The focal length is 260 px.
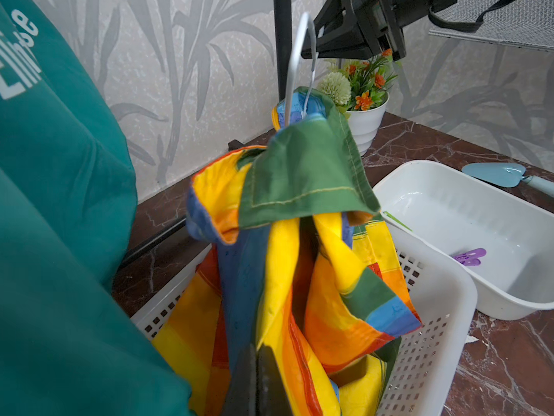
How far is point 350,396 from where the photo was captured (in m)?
0.253

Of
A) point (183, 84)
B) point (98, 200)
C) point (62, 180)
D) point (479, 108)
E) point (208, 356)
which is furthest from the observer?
point (479, 108)

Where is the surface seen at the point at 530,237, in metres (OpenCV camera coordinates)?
(0.370, 0.041, 0.405)

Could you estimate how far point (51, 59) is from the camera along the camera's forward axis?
0.224m

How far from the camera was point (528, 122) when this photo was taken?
567 millimetres

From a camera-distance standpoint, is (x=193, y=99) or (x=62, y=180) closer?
(x=62, y=180)

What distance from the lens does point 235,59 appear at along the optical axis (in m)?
0.585

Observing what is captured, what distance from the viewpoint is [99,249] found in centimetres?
16.7

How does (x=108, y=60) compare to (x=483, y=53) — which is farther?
(x=483, y=53)

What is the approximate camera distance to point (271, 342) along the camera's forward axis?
84 millimetres

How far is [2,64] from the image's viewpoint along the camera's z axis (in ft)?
0.376

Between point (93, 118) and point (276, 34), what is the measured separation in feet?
0.795

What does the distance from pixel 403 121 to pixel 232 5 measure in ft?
1.553

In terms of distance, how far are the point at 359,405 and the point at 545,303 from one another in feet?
0.768

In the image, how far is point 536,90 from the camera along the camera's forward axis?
1.761 feet

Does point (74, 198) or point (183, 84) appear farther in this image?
point (183, 84)

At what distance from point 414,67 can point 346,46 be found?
0.515 metres

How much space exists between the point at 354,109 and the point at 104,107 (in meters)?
0.424

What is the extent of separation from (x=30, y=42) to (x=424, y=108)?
77.7 centimetres

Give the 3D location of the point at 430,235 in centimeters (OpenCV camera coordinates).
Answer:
(25.2, 4.3, 44.7)

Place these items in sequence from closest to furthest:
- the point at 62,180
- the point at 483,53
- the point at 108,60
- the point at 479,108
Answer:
the point at 62,180
the point at 108,60
the point at 483,53
the point at 479,108

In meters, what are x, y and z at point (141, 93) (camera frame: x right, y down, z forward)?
(-0.261, -0.206, 0.487)

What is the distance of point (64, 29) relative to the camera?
0.376 meters
